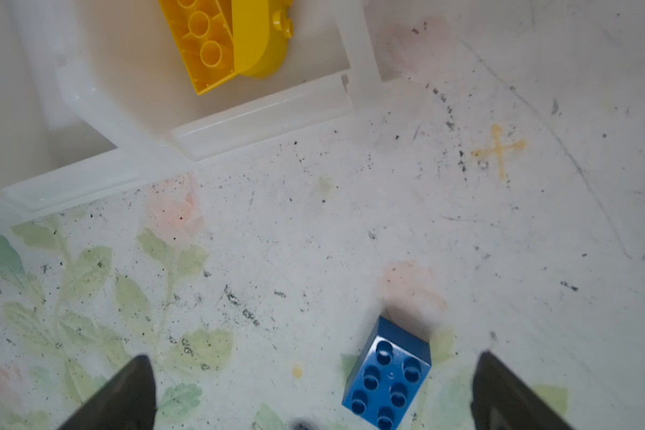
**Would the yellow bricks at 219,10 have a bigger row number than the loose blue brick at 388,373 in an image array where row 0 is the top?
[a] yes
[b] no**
b

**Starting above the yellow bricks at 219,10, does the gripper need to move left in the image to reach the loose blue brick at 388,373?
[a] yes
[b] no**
b

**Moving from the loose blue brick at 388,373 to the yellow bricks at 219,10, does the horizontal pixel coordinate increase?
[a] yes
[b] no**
b

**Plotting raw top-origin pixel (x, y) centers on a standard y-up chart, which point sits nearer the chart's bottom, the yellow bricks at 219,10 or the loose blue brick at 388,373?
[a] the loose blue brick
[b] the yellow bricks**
b

